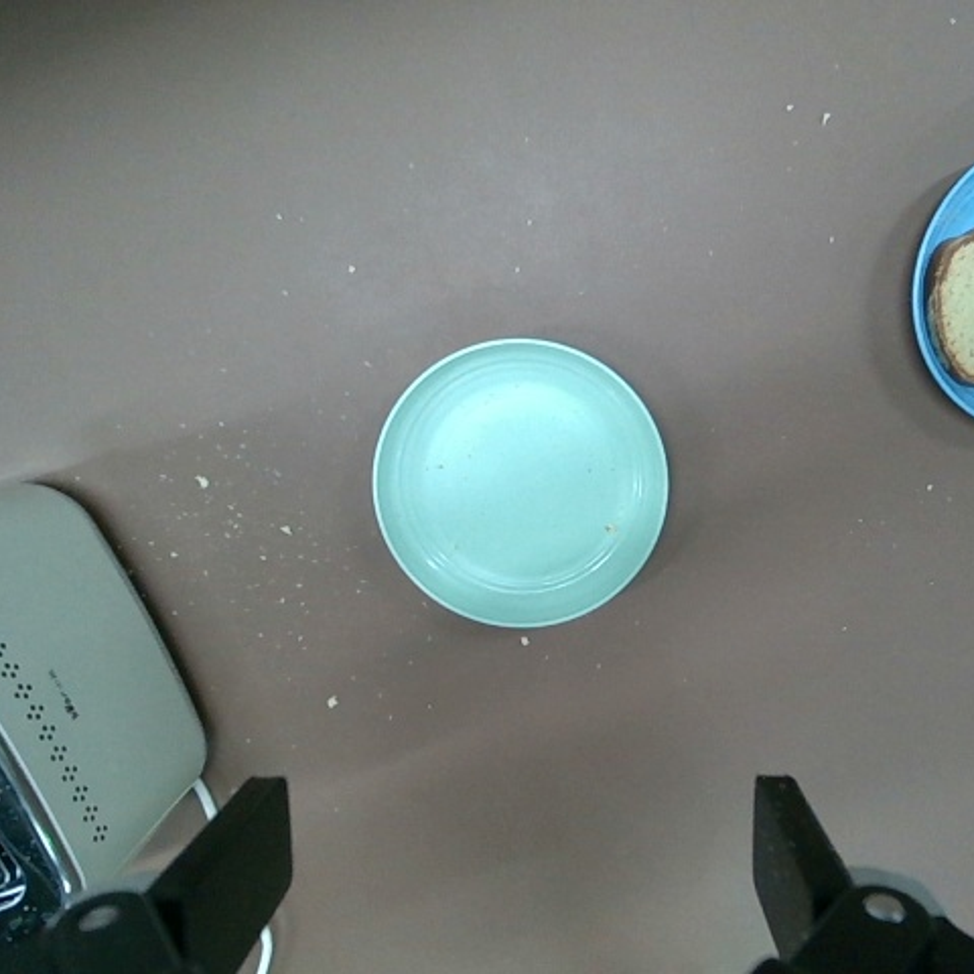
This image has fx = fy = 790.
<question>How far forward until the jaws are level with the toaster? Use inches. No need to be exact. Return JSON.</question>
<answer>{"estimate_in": 10}</answer>
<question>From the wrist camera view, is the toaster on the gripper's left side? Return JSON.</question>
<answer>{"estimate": true}</answer>
